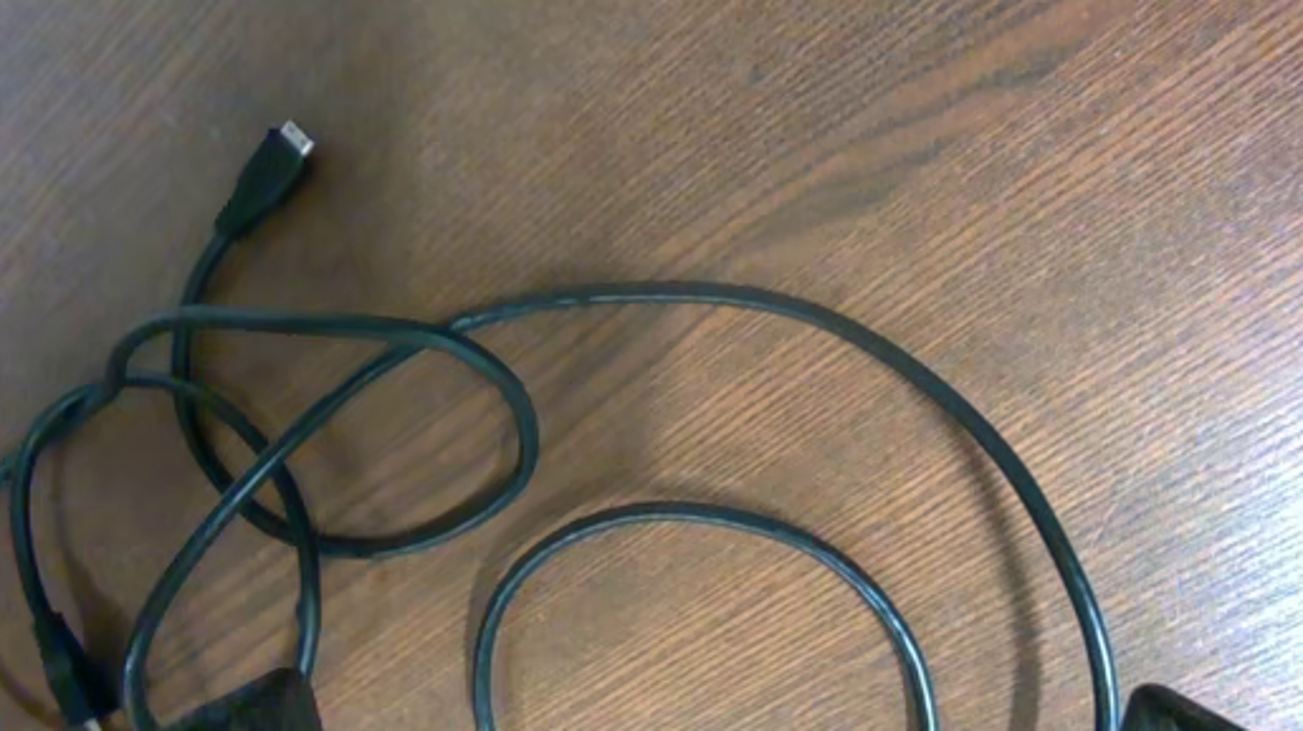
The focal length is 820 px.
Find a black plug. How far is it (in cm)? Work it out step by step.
Pixel: (271, 170)
Edge pixels: (228, 236), (300, 132)
Apparent size = sqrt((300 - 228)**2 + (236 - 132)**2) = 126 px
Real size ~ 4.2 cm
Distance = focal length * real size / apparent size = 820 * 4.2 / 126 = 27.3 cm
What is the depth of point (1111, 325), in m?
0.210
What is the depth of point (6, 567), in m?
0.315
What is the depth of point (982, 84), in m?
0.212
